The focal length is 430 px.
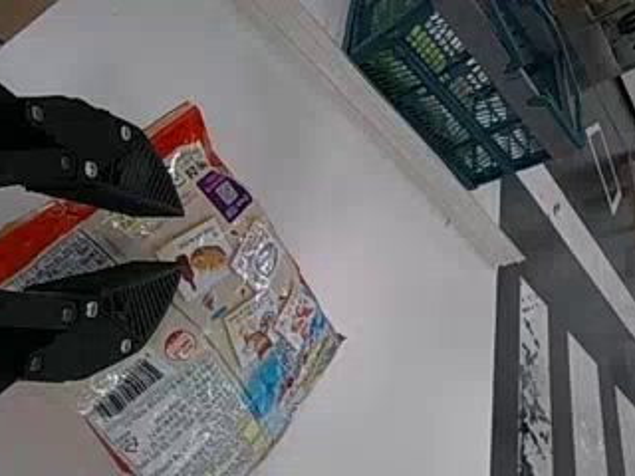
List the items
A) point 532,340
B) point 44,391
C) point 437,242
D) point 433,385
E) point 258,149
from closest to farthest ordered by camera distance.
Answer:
point 44,391
point 258,149
point 433,385
point 437,242
point 532,340

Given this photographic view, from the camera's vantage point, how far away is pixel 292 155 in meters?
0.41

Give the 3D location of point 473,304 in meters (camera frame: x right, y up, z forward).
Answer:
(0.206, -0.088, 0.571)

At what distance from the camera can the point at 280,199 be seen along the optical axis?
1.251ft

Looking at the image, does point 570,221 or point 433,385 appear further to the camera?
point 570,221

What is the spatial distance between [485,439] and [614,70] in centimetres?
964.0

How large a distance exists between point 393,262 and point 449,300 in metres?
0.11

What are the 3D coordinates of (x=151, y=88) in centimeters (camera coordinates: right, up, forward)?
(-12.4, 11.2, 31.9)

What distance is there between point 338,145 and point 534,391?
245.9cm

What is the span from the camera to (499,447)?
1987 millimetres

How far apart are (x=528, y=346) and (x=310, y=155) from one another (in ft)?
8.21

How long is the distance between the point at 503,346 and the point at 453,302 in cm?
196.6

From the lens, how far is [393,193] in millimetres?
508

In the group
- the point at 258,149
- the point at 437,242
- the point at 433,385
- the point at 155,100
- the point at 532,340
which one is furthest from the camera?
the point at 532,340

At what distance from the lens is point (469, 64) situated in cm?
47.2

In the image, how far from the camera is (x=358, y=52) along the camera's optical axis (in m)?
0.48

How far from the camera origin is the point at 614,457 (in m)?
3.02

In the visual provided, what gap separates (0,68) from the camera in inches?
9.86

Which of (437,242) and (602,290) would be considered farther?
(602,290)

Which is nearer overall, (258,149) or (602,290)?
(258,149)

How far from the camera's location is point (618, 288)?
432.7cm

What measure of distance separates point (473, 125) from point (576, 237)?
384.2cm

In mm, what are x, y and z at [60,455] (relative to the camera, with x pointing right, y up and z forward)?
(-135, -115, 224)
